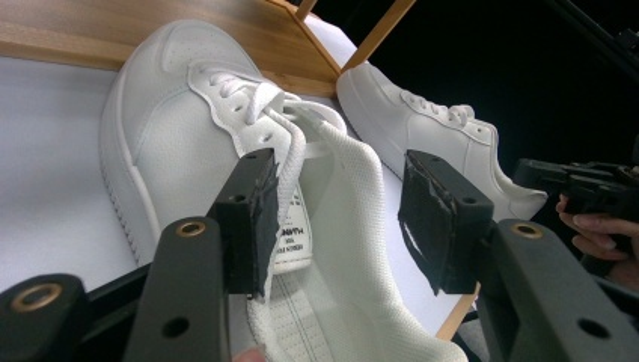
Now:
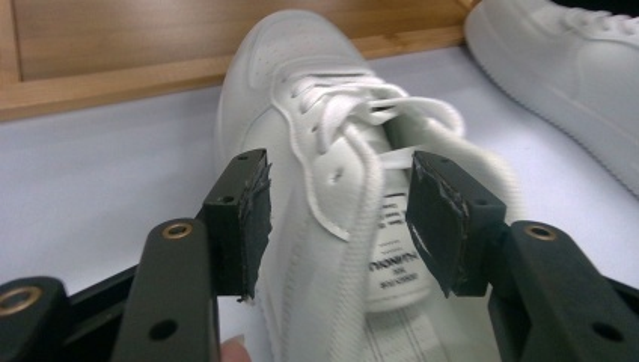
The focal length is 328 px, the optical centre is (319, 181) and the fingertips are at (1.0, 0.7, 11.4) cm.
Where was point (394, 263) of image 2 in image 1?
[285, 233]
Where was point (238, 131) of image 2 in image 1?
[147, 107]
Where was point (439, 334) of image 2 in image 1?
[312, 303]
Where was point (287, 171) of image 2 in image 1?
[205, 140]
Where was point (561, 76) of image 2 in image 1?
[398, 134]
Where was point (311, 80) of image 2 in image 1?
[229, 75]
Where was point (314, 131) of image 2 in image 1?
[237, 111]
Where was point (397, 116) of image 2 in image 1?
[298, 118]
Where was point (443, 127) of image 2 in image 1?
[335, 128]
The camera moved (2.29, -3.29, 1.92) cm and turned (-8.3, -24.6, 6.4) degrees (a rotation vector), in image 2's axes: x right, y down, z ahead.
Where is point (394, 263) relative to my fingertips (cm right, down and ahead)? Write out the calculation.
In image 1: (285, 233)
Lens distortion: small
Corrected for the turn = (285, 233) rotated by (8.3, 24.6, -6.4) degrees = (433, 181)
Disparity in y = 181 − 263 = -82 px
Pixels from centre = 181 − 181 = 0 px
Depth = (focal length × move down − pixels from centre × move ahead) / disparity = (328 × (-3.29) − 0 × 1.92) / (-82) = (-1079.12 − 0) / (-82) = -1079.12 / (-82) = 13.2 cm
Right of the camera = (x − centre x) × depth / focal length = (394 − 319) × 13.2 / 328 = 3.0 cm
Down from the camera = (y − centre y) × depth / focal length = (263 − 181) × 13.2 / 328 = 3.3 cm
Offset = (right, down, depth) − fingertips = (3.0, 3.3, 13.2) − (1.0, 0.7, 11.4) = (2.0, 2.6, 1.8) cm
If I closed now, would that point be between the fingertips? no
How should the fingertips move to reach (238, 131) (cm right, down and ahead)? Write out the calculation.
In image 1: (147, 107)
Lens distortion: small
Corrected for the turn = (147, 107) rotated by (8.3, 24.6, -6.4) degrees = (289, 78)
Disparity in y = 78 − 131 = -53 px
Pixels from centre = 78 − 181 = -103 px
Depth = (focal length × move down − pixels from centre × move ahead) / disparity = (328 × (-3.29) − (-103) × 1.92) / (-53) = (-1079.12 − (-197.76)) / (-53) = -881.36 / (-53) = 16.6 cm
Right of the camera = (x − centre x) × depth / focal length = (238 − 319) × 16.6 / 328 = -4.1 cm
Down from the camera = (y − centre y) × depth / focal length = (131 − 181) × 16.6 / 328 = -2.5 cm
Offset = (right, down, depth) − fingertips = (-4.1, -2.5, 16.6) − (1.0, 0.7, 11.4) = (-5.1, -3.2, 5.2) cm
If I closed now, would that point be between the fingertips? no
